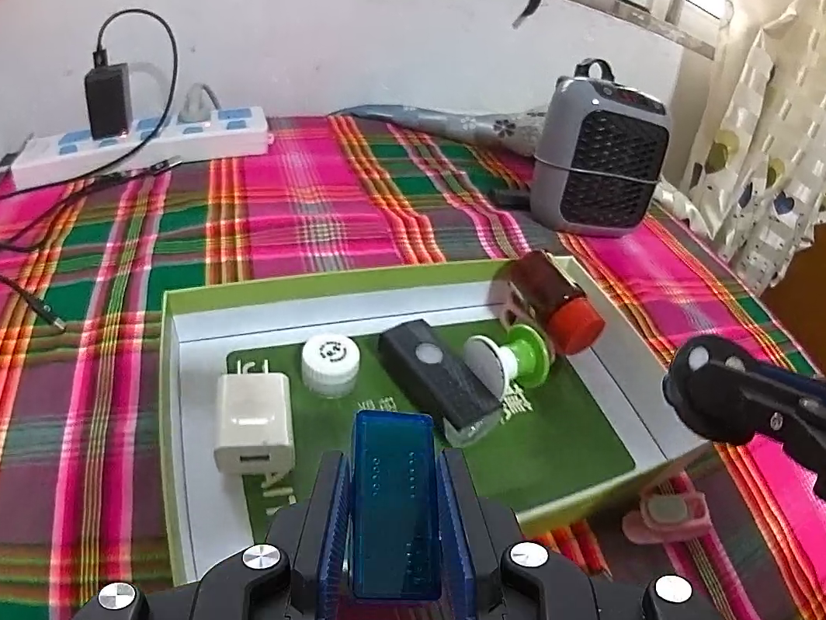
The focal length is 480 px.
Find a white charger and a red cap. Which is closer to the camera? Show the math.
White charger: pixel (253, 402), depth: about 19.1 cm
Red cap: pixel (576, 325), depth: about 22.7 cm
Comparison: 19.1 < 22.7
Closer: white charger
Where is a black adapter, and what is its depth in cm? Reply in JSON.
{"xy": [106, 83], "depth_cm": 32.2}
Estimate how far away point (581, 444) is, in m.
0.224
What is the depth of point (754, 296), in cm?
37.2
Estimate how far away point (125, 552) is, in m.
0.155
